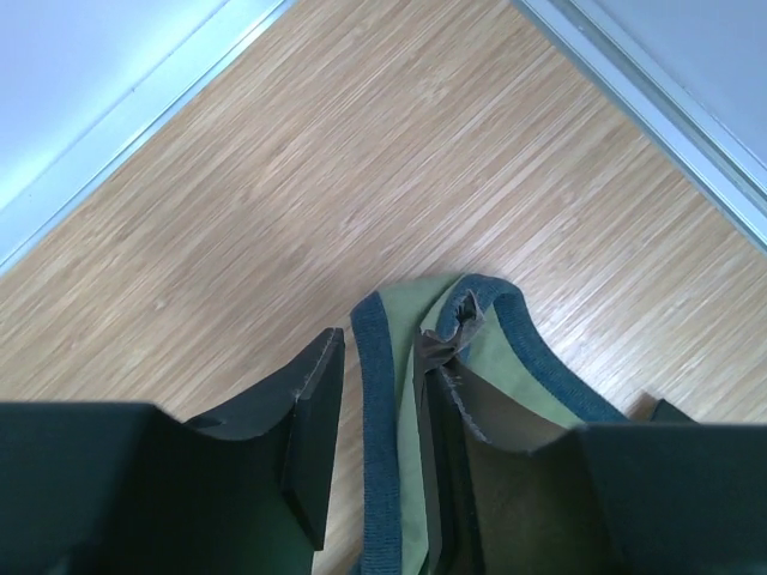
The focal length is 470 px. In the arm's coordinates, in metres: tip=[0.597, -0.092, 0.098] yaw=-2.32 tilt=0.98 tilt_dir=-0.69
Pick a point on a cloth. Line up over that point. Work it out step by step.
Cloth: at (507, 353)
Spot straight below the gripper: (392, 340)
Error right in the picture ~ 0.054 m
Error up in the picture ~ -0.006 m
Picture right, in the arm's axes = (cos(yaw), sin(yaw)) = (cos(-2.32), sin(-2.32)) = (-0.681, -0.732)
Picture up, in the arm's axes = (-sin(yaw), cos(yaw)) = (0.732, -0.681)
Move = error right * picture right + error up * picture up = 0.054 * (-0.681, -0.732) + (-0.006) * (0.732, -0.681) = (-0.041, -0.035) m
Goal = tip + move = (0.597, -0.092) + (-0.041, -0.035) = (0.556, -0.127) m
Distance to move = sqrt((-0.041)**2 + (-0.035)**2) = 0.054 m
Lined up before the move (within 0.02 m)? 0.054 >= 0.02, so no
